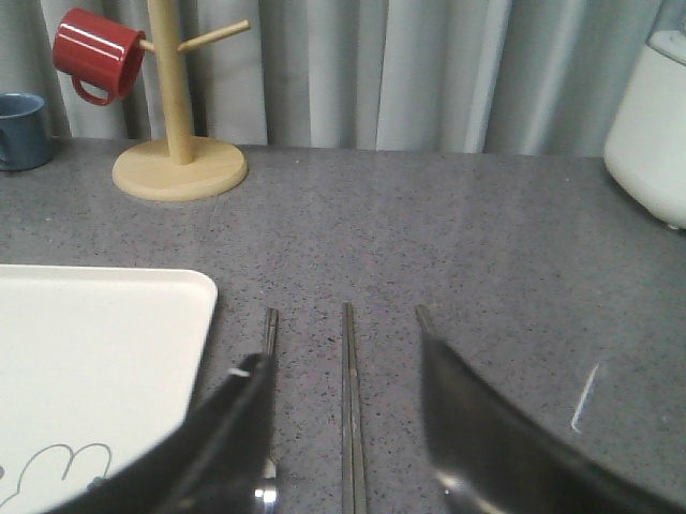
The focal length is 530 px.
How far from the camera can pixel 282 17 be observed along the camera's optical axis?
63.1cm

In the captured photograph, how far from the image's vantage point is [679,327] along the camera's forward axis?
439 millimetres

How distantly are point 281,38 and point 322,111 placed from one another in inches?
3.92

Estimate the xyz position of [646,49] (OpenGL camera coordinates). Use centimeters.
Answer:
(31.5, 20.0, -54.6)

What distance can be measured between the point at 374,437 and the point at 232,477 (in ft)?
0.899

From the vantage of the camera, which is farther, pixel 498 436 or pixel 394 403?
pixel 394 403

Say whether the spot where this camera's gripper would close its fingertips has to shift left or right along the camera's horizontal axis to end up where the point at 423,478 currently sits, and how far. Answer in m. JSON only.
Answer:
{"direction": "right", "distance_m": 0.047}

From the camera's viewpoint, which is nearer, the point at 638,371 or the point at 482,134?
the point at 638,371

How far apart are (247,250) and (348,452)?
231 millimetres

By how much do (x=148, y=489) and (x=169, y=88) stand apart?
21.87 inches

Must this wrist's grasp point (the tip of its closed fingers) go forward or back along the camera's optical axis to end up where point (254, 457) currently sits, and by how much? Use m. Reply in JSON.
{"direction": "back", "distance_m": 0.021}

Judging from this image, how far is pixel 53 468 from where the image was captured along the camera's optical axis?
1.010 feet

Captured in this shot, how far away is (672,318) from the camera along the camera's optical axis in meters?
0.448

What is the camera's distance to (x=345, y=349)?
397 millimetres

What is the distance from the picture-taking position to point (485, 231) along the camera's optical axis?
54.7cm

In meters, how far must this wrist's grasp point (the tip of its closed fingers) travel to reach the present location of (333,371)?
0.271

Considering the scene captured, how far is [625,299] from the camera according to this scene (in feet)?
1.529

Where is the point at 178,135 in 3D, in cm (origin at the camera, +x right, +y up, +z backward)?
(-18.1, 12.2, -59.4)

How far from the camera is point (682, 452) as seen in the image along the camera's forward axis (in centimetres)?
33.9

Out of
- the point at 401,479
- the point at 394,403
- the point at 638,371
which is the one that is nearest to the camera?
the point at 401,479

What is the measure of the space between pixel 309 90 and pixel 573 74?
32.9 centimetres

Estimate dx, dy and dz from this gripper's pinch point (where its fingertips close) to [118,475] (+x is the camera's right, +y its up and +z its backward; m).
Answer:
(-0.032, 0.001, 0.046)

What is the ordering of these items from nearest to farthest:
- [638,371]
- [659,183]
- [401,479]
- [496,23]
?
[401,479] < [638,371] < [659,183] < [496,23]

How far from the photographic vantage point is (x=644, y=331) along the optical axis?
0.432 metres

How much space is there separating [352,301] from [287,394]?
0.110 metres

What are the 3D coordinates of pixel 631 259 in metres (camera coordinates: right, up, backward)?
(0.284, -0.015, -0.517)

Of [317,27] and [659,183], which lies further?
[317,27]
